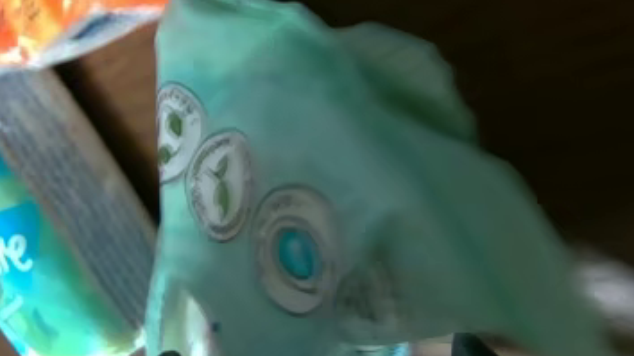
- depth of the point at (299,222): 71 millimeters
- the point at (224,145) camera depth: 76 millimeters
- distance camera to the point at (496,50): 81 millimeters
